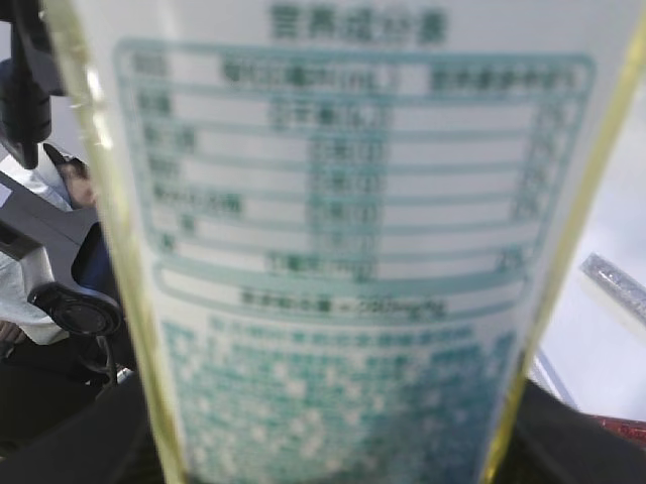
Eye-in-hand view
Of the spot at 618,341 and the spot at 255,321, the more distant from the viewpoint is the spot at 618,341.
Of the spot at 528,425 and the spot at 290,201, the more distant from the viewpoint is the spot at 528,425.
Of the spot at 284,112 and the spot at 545,435, the more distant from the viewpoint is the spot at 545,435.
The estimated depth of the spot at 414,187 from the camera is 0.04 m.
A straight line from the spot at 290,201 to the spot at 528,425 would be 0.06 m long.
